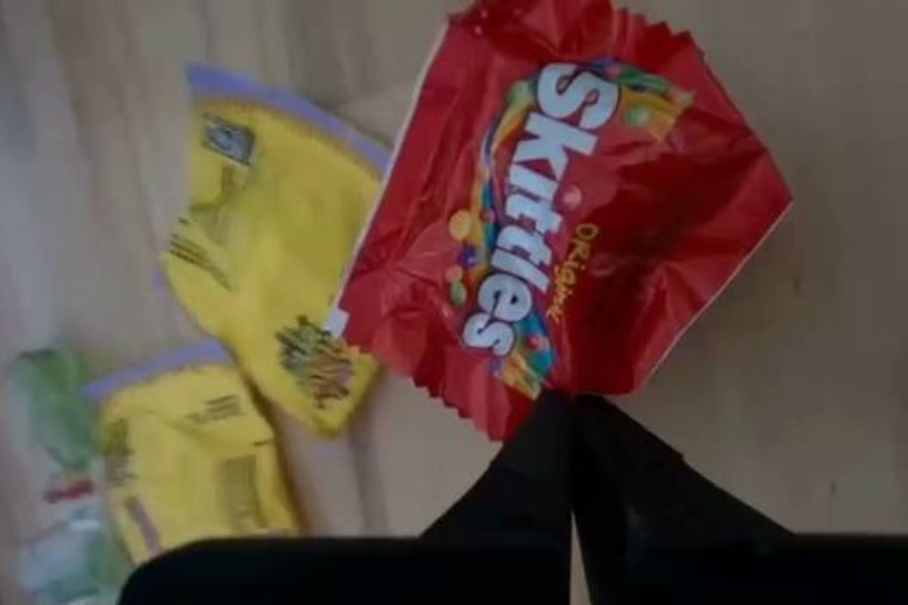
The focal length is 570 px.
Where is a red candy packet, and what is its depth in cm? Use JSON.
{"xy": [583, 202], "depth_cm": 9.3}
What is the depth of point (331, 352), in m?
0.142
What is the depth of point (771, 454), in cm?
11.4
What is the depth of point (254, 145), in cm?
14.2
